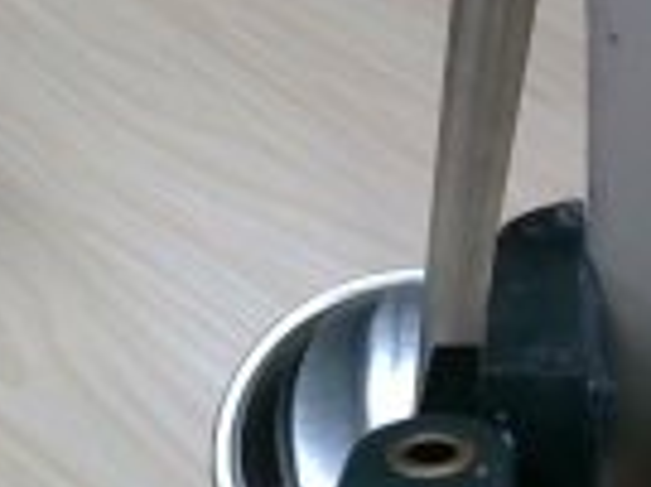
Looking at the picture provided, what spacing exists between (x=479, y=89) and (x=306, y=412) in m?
0.17

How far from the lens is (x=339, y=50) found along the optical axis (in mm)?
501

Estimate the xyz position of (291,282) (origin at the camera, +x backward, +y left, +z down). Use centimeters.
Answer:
(-41.4, 1.1, 1.5)

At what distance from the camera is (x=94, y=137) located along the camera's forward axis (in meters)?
0.47

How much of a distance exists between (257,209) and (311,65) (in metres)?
0.09

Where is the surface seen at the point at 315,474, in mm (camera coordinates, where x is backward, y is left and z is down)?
(-356, 1, 76)

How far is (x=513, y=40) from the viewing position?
0.772 ft

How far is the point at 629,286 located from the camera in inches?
3.47

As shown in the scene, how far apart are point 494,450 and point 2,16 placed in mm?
486

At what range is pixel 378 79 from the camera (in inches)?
19.19

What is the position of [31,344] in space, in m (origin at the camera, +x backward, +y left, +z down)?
(-0.400, 0.100, 0.035)

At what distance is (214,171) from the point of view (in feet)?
1.48

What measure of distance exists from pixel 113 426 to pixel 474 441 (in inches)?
12.47

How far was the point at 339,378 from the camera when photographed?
379 millimetres

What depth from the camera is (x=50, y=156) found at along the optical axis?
1.505 feet

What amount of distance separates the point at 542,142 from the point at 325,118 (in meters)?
0.10

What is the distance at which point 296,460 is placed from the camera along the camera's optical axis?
360mm
